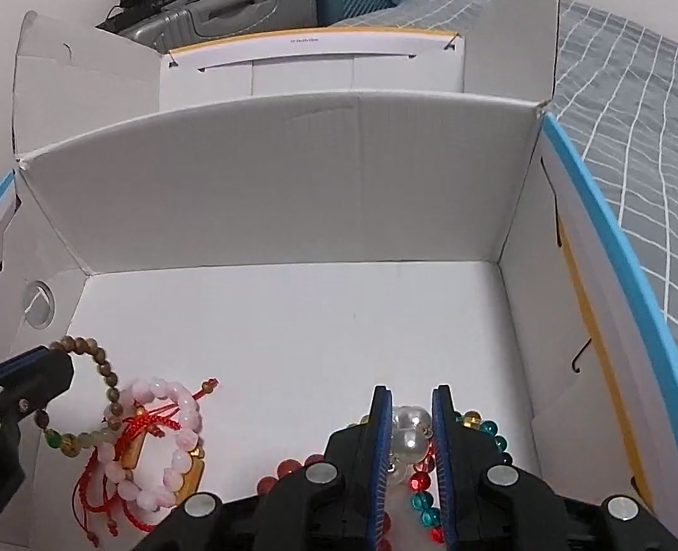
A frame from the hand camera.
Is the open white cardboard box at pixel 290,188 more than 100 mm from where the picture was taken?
yes
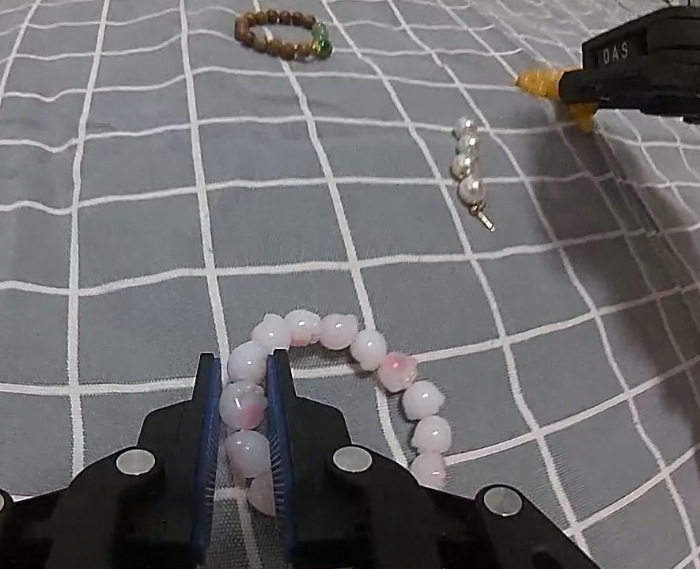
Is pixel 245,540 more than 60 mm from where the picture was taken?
yes
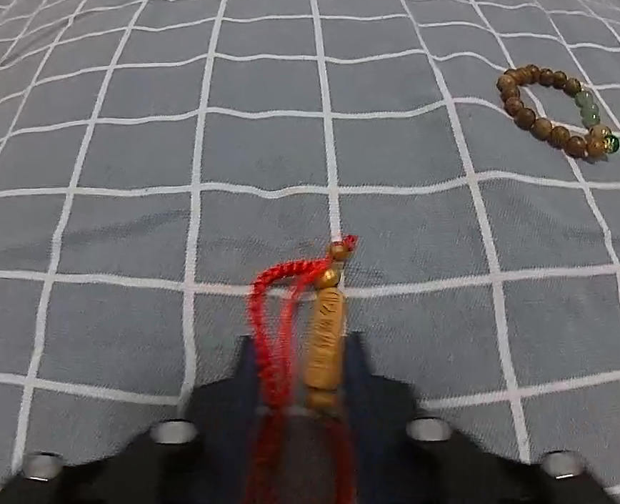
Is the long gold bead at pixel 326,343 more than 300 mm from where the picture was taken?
no
